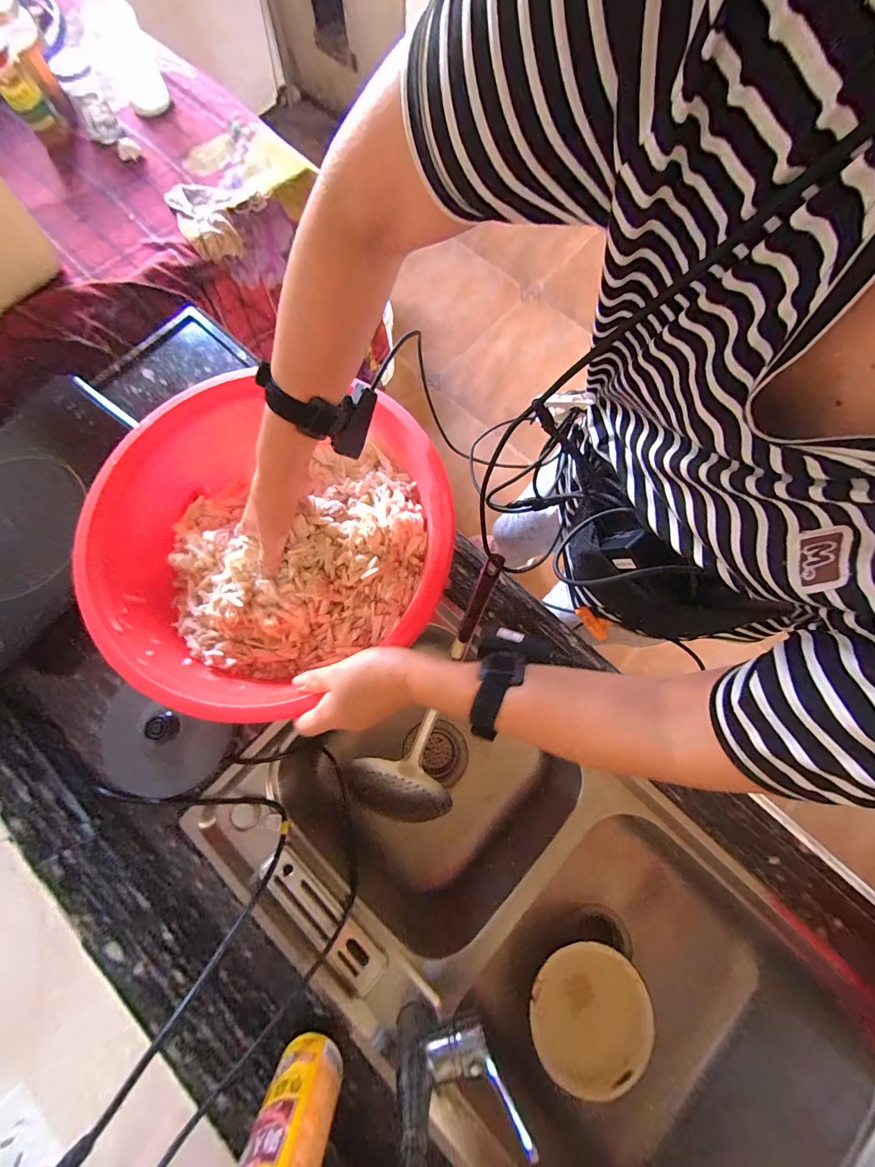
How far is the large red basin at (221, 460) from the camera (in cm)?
46.5
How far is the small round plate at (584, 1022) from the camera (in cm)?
55.8
